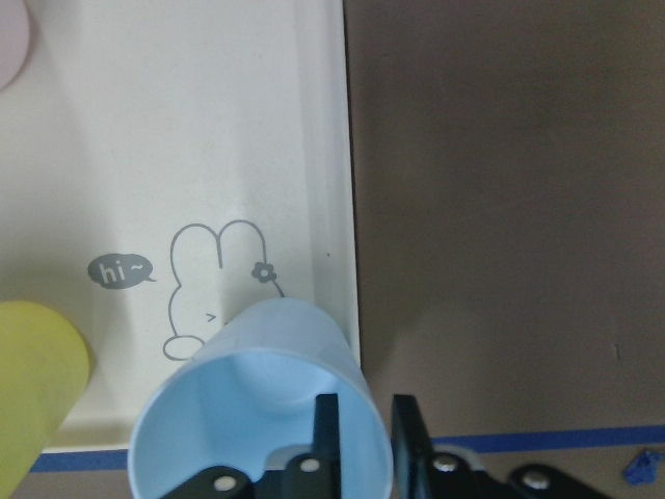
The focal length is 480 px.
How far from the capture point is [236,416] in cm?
20.3

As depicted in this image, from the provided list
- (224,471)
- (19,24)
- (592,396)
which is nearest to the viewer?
(224,471)

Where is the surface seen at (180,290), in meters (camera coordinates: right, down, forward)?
(-0.069, 0.017, 0.216)

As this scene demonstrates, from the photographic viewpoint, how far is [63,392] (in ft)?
0.625

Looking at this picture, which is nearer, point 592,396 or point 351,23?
point 351,23

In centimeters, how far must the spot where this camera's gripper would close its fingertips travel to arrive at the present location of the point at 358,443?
1.3

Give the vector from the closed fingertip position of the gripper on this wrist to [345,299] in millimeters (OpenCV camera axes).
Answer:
(-8, -36, 55)

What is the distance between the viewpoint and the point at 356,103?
20.2 centimetres

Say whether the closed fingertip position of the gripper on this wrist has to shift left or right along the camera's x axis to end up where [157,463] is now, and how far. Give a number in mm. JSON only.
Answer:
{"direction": "left", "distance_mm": 67}

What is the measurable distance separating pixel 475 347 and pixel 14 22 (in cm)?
23.5

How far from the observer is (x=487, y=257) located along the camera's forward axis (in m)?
0.216

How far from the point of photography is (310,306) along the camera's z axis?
21.0cm

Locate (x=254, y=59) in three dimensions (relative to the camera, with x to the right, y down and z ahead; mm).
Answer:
(-33, -78, 196)

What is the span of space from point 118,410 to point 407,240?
0.157 m

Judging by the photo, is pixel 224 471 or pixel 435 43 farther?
pixel 435 43

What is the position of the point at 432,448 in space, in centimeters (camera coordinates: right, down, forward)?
(2.5, 5.0, 12.3)

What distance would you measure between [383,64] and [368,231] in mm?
70

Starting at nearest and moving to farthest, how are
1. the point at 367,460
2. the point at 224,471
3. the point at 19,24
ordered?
the point at 224,471
the point at 367,460
the point at 19,24

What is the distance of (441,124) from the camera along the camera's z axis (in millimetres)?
204

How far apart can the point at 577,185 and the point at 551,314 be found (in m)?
0.059

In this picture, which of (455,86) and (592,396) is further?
(592,396)

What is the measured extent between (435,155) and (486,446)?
0.470 ft

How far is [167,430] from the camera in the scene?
0.156 meters

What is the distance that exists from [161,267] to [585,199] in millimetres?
189

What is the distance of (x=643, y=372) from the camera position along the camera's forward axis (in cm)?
22.9

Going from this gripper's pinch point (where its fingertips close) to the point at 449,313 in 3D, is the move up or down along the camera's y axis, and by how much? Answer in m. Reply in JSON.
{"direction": "up", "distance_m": 0.029}

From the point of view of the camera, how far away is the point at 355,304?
213mm
